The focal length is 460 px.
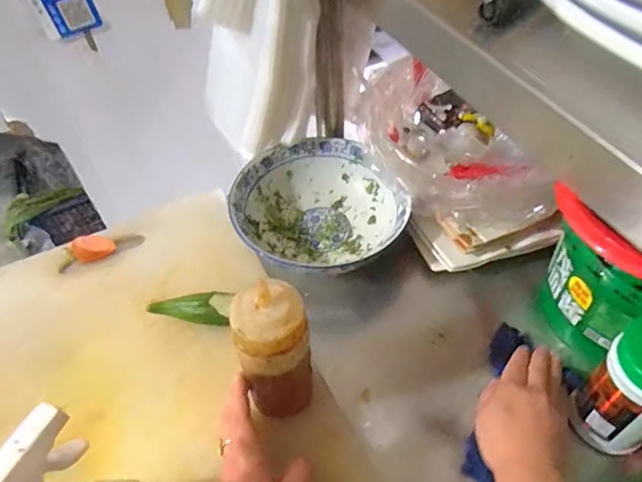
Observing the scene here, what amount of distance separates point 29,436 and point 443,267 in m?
0.41

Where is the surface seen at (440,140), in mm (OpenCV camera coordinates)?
(132, -111, 511)

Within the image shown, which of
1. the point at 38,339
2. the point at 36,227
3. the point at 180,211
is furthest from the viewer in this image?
the point at 36,227

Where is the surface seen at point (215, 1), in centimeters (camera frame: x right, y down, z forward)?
(-10.2, -23.2, 45.5)

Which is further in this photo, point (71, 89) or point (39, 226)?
point (39, 226)

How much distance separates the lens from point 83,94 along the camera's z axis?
117.4 centimetres

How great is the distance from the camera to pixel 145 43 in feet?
3.66

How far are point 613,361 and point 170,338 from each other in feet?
1.36

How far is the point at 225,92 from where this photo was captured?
572 millimetres

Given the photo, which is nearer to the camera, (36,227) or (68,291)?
(68,291)

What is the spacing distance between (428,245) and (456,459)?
22.5cm

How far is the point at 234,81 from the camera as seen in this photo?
55.3 cm

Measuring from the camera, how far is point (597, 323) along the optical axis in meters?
0.43

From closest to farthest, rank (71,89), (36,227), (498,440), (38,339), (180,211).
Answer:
(498,440)
(38,339)
(180,211)
(71,89)
(36,227)

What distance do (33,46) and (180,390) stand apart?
0.94 m

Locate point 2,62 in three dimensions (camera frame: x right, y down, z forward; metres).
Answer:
(-0.745, -0.418, 1.105)

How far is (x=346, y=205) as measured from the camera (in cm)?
60.7

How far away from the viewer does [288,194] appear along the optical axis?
0.61m

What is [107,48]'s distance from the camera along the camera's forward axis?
108.8 cm

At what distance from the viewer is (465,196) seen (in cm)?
46.7

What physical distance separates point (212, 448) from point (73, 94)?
1050mm

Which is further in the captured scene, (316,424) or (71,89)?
(71,89)

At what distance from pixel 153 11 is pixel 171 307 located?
837 mm
